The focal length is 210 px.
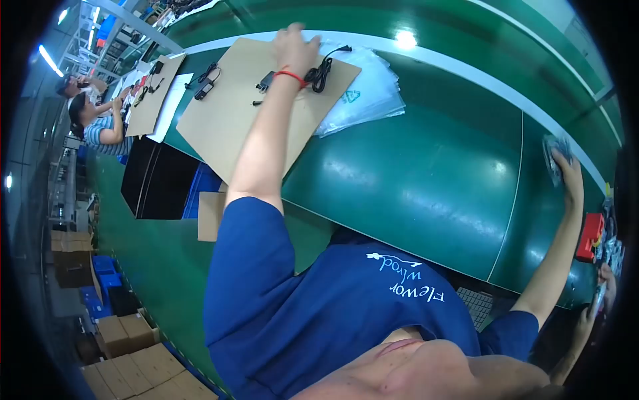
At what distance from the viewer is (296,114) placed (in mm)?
413

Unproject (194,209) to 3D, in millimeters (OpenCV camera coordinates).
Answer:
(-812, 98, 1153)

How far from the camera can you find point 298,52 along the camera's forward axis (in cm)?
28.2

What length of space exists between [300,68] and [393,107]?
0.20 metres

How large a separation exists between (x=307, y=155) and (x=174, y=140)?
523 millimetres

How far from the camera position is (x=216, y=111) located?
0.51m

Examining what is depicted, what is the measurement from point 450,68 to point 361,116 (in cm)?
26.4

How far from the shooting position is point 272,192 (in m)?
0.30

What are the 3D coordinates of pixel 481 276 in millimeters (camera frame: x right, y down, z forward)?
(322, 163, 285)

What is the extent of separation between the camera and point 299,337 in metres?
0.15

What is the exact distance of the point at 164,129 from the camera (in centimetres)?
59.4

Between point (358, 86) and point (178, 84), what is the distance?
0.72 m

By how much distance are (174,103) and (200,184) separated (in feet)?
2.17

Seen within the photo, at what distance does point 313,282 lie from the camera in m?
0.20

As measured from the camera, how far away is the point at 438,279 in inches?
9.96

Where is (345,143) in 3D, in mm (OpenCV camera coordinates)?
(50, -98, 381)

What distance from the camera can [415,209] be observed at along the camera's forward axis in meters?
0.34

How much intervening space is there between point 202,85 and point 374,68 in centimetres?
51.6
